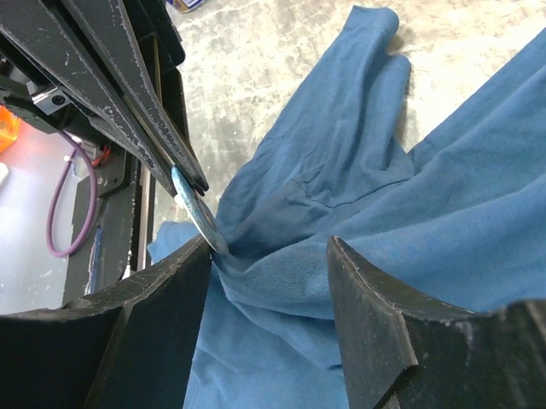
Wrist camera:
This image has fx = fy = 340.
[INFO] farther of the surface at x=495, y=366 and the surface at x=138, y=391: The surface at x=138, y=391.
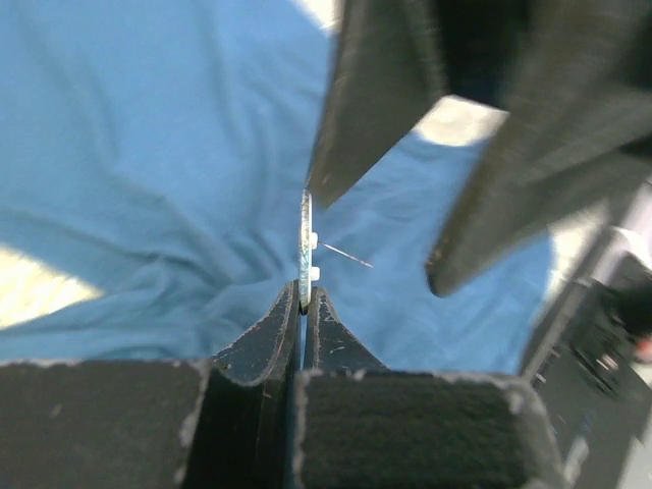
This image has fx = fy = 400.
[INFO] farther of the surface at x=117, y=153 and the surface at x=581, y=53: The surface at x=117, y=153.
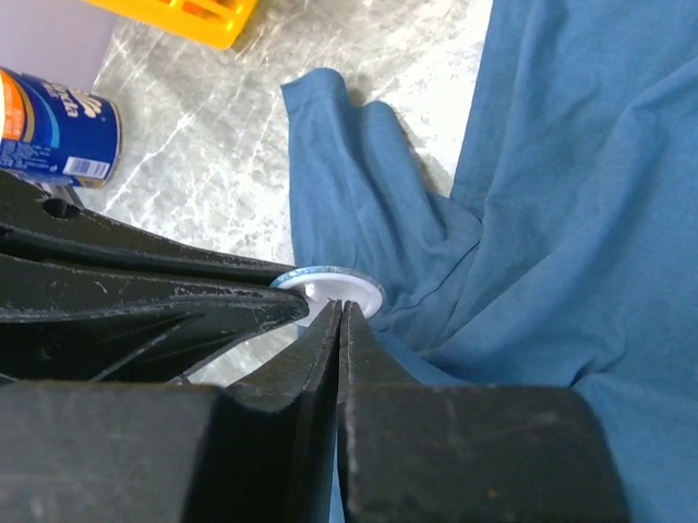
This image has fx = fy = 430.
[INFO] farther of the surface at x=609, y=76 and the surface at x=346, y=121: The surface at x=346, y=121.
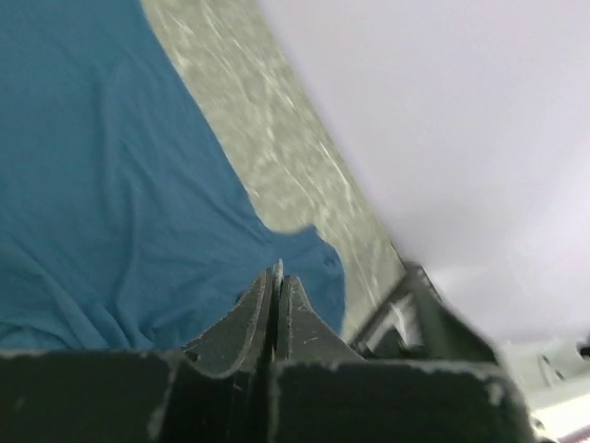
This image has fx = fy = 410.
[INFO] farther of the surface at x=577, y=210 and the surface at x=11, y=257: The surface at x=577, y=210.
